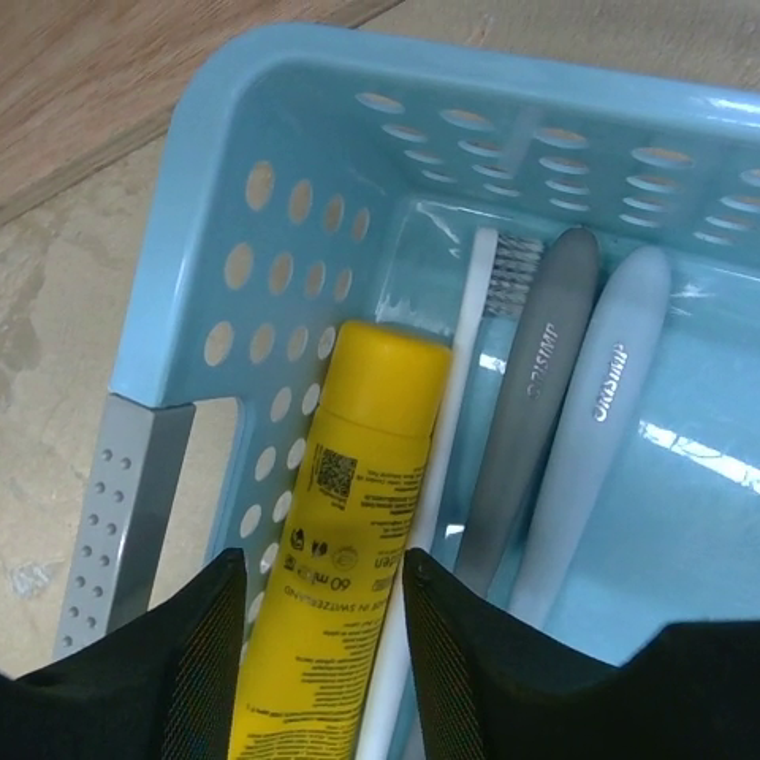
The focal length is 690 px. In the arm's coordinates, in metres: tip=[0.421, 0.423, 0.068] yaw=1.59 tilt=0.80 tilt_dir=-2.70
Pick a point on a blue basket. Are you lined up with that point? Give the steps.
Blue basket: pixel (190, 269)
Spot straight below the gripper: (354, 538)
Offset right in the image ≈ -0.008 m
Offset up in the image ≈ 0.056 m
Image right, in the arm's axes = (cos(yaw), sin(yaw)) = (cos(1.59), sin(1.59)) = (-0.019, 1.000)
Image up, in the arm's axes = (-sin(yaw), cos(yaw)) = (-1.000, -0.019)
Move = offset right · image right + offset up · image up = -0.008 · (-0.019, 1.000) + 0.056 · (-1.000, -0.019) = (-0.056, -0.009) m
Goal = tip + move = (0.421, 0.423) + (-0.056, -0.009) = (0.365, 0.414) m
Length of the move = √((-0.056)² + (-0.009)²) = 0.057 m
Lined up (within 0.02 m)? 0.057 ≥ 0.02, so no
